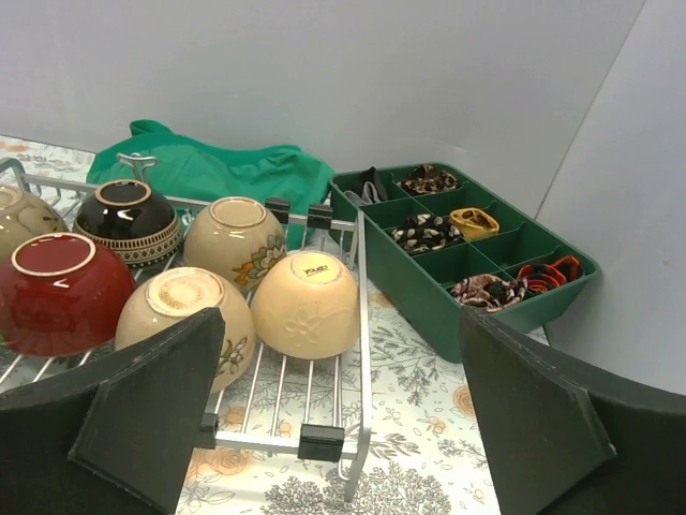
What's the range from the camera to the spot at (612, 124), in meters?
Around 0.552 meters.
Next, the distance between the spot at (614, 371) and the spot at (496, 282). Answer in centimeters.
I get 15.3 centimeters.
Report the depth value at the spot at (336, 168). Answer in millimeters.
The camera is 720 millimeters from the spot at (336, 168).
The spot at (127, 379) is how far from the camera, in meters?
It's roughly 0.085 meters from the lens.
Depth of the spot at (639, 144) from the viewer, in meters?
Somewhere near 0.493 meters.
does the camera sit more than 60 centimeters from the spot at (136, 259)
No.
